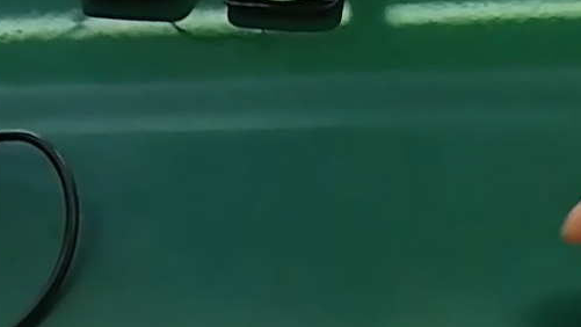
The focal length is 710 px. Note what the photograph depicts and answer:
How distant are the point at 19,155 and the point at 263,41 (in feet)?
0.510

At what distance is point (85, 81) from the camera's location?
0.430 m

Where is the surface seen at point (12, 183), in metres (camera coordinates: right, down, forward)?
(-0.148, 0.011, 0.389)

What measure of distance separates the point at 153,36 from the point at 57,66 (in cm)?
6.0

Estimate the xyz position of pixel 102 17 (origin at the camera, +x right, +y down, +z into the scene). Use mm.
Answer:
(-118, -92, 455)

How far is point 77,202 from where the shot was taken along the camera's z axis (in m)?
0.351

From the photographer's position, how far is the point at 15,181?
389 millimetres

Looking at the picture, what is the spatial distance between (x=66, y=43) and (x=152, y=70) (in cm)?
5.6

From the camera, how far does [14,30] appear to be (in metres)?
0.450

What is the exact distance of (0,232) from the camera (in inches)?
14.81

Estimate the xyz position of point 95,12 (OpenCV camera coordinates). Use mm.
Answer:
(-126, -98, 470)

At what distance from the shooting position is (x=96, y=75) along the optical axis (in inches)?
16.91

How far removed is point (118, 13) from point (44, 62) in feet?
0.212

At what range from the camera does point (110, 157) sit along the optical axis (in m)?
0.370

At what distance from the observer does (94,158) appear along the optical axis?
36.6 cm

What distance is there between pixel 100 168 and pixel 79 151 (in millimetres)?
14

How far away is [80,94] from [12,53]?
51 mm

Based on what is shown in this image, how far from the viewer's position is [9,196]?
1.264ft
